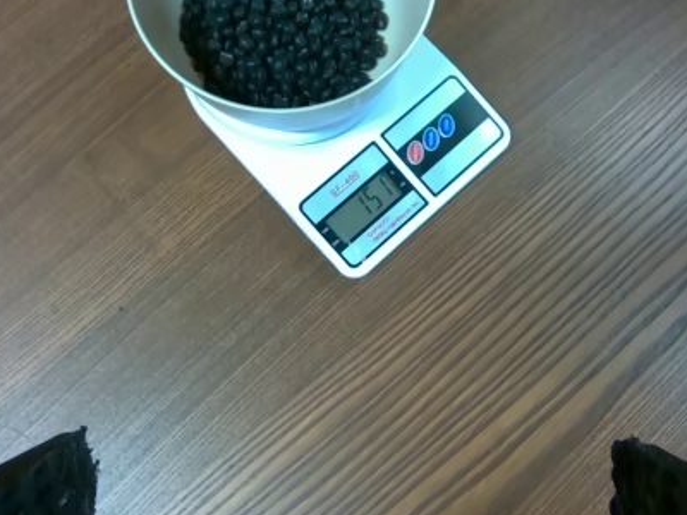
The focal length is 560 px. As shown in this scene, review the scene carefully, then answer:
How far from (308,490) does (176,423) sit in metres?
0.095

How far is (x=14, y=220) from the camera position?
0.383 m

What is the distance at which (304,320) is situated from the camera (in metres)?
0.370

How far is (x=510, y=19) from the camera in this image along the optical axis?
1.344 ft

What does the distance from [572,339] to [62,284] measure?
1.122 feet

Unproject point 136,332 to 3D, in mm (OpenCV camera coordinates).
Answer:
(-135, 49, 369)

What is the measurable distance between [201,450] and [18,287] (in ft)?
0.535

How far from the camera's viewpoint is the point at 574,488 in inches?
13.80

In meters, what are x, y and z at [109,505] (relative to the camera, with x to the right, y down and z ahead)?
(-0.146, 0.155, 0.349)

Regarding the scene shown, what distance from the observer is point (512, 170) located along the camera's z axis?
38.8 cm

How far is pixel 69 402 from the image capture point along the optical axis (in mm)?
361

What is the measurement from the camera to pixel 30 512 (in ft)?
0.259

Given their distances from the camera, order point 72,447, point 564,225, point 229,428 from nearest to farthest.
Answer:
point 72,447 < point 229,428 < point 564,225

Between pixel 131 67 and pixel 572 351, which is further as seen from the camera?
pixel 131 67

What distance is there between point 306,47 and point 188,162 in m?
0.115

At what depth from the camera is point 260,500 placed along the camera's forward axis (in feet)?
1.148

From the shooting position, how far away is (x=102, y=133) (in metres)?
0.394

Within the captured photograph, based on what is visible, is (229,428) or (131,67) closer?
(229,428)

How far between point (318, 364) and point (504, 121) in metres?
0.206

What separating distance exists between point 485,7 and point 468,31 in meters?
0.024

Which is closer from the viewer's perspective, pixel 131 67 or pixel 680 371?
pixel 680 371

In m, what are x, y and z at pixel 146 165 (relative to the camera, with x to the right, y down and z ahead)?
(-0.135, -0.063, 0.390)

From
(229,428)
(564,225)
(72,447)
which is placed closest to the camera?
(72,447)
